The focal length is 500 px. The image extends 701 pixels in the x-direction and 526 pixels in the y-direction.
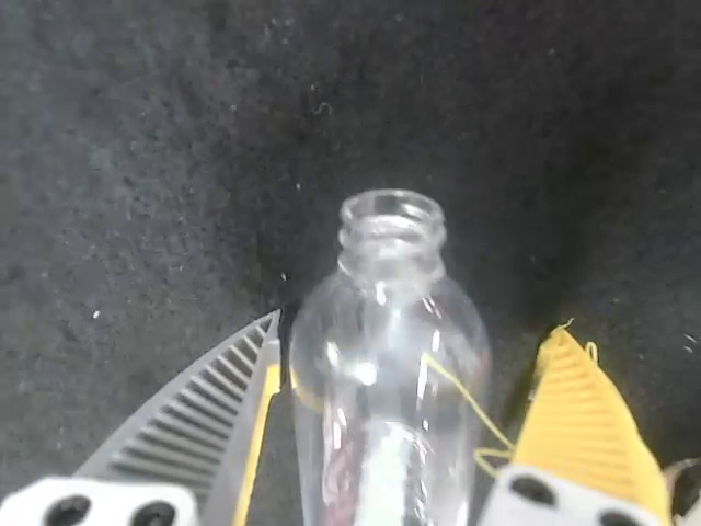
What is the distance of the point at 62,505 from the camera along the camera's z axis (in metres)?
0.069

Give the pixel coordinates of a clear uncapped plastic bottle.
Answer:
(389,362)

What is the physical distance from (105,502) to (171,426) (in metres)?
0.021

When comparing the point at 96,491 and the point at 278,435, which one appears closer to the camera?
the point at 96,491

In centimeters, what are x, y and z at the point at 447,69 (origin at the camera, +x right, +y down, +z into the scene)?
(2.3, -3.9, 10.4)

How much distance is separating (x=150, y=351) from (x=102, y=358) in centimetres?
1.3

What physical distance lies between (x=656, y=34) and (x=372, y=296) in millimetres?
80

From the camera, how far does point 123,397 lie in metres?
0.134

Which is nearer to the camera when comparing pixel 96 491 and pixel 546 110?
pixel 96 491

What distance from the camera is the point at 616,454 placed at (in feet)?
0.278

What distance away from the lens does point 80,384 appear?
13.1cm

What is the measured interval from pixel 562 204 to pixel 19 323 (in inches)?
5.27

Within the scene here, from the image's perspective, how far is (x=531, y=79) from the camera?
105mm

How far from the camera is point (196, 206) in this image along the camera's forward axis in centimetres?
11.3

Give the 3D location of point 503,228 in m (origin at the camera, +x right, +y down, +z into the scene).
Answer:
(0.039, -0.007, 0.119)

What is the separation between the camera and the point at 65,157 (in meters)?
0.107

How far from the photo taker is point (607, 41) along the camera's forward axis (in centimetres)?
10.2
